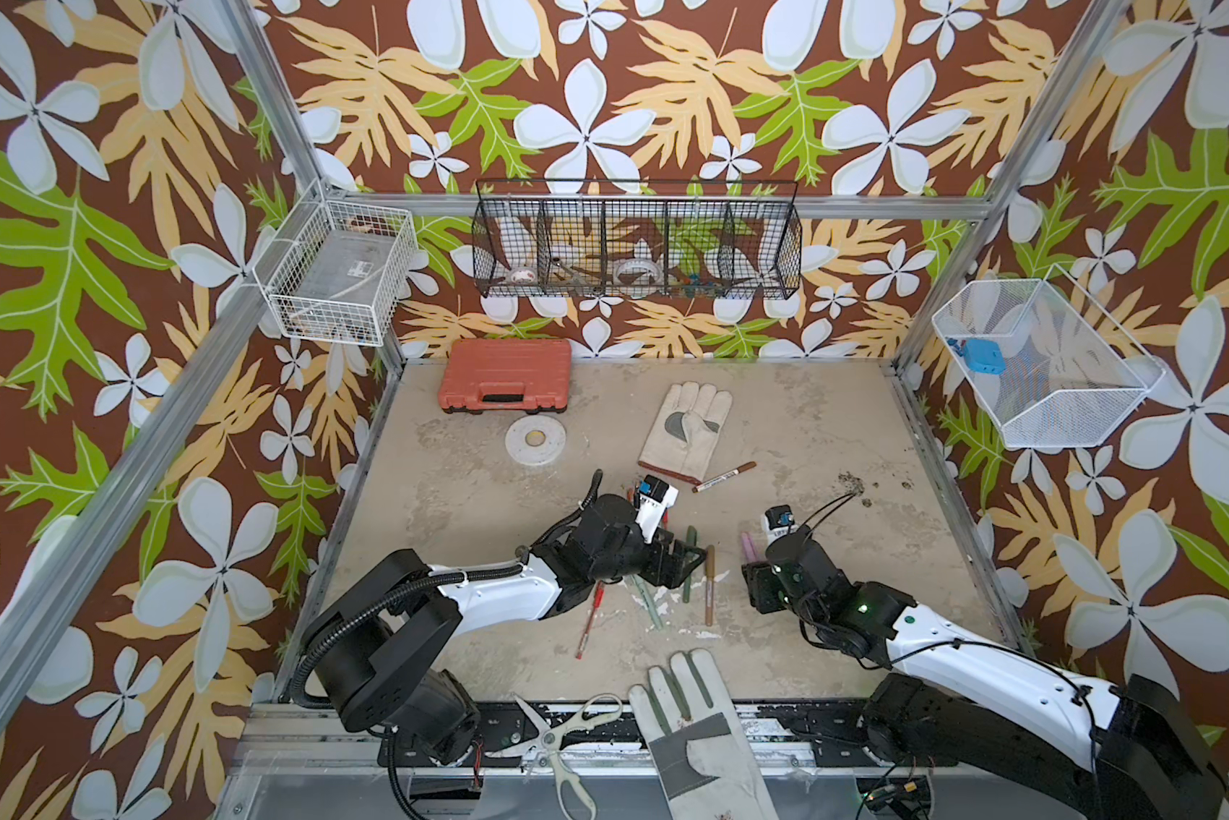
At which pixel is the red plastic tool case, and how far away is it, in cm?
(482, 374), 116.0 cm
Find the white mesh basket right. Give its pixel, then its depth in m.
(1050, 370), 0.827 m
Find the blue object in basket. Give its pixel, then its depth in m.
(982, 356), 0.872 m
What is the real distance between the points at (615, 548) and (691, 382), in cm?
56.2
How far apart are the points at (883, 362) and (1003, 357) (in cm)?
38.3
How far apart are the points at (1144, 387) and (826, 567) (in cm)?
46.8
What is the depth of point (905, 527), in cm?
97.0
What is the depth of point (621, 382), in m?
1.191
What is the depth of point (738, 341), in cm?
123.2
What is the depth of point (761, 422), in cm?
111.8
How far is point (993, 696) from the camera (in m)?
0.498
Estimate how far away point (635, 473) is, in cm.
104.0
